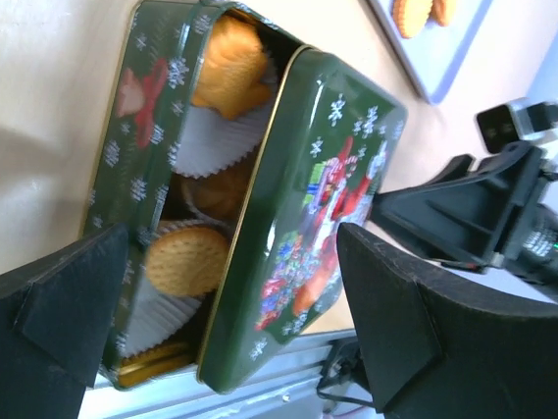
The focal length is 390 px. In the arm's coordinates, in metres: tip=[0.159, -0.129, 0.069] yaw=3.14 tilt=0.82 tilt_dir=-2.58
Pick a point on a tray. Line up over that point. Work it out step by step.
Tray: pixel (432, 56)
Where the gripper would land: (141, 173)
Gap right in the picture ≈ 0.321 m
Gap up in the picture ≈ 0.022 m
Picture right, in the arm's axes = (cos(yaw), sin(yaw)) = (cos(3.14), sin(3.14)) = (-1.000, 0.002)
Picture up, in the arm's axes = (-sin(yaw), cos(yaw)) = (-0.002, -1.000)
Move = gap right × picture right + gap up × picture up = 0.321 × (-1.000, 0.002) + 0.022 × (-0.002, -1.000) = (-0.321, -0.021) m
Target = tip + move = (0.159, -0.129) + (-0.321, -0.021) = (-0.162, -0.150) m
Distance to move = √((-0.321)² + (-0.021)²) = 0.322 m
Lined up before moving (within 0.02 m)? 0.322 ≥ 0.02, so no
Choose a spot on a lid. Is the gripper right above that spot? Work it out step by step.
Lid: pixel (336, 125)
Where the gripper would land: (141, 173)
Gap right in the picture ≈ 0.066 m
Gap up in the picture ≈ 0.027 m
Picture right, in the arm's axes = (cos(yaw), sin(yaw)) = (cos(3.14), sin(3.14)) = (-1.000, 0.002)
Picture up, in the arm's axes = (-sin(yaw), cos(yaw)) = (-0.002, -1.000)
Move = gap right × picture right + gap up × picture up = 0.066 × (-1.000, 0.002) + 0.027 × (-0.002, -1.000) = (-0.066, -0.027) m
Target = tip + move = (0.159, -0.129) + (-0.066, -0.027) = (0.093, -0.156) m
Distance to move = √((-0.066)² + (-0.027)²) = 0.071 m
Lined up (within 0.02 m)? 0.071 ≥ 0.02, so no
